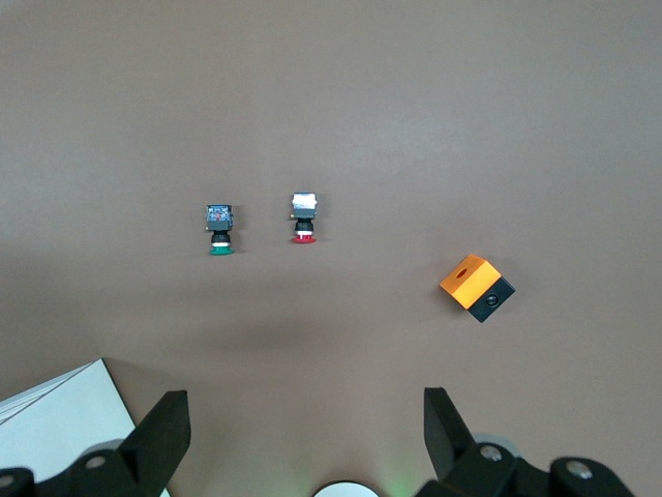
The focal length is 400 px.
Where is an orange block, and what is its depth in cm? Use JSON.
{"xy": [472, 279], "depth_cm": 58.4}
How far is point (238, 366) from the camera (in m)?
0.685
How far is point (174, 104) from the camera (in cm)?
63.2
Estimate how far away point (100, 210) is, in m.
0.655
